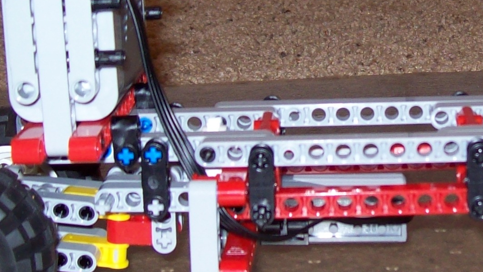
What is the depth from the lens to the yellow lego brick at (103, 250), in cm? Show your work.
Edges: (60, 235), (128, 262)
Real size across the view ≈ 2.3 cm
Size in the image = √((128 - 60)² + (262 - 235)²) = 73 px
Focal length ≈ 1340 px
Distance = focal length · real size / size in the image = 1340 · 2.3 / 73 = 42.2 cm
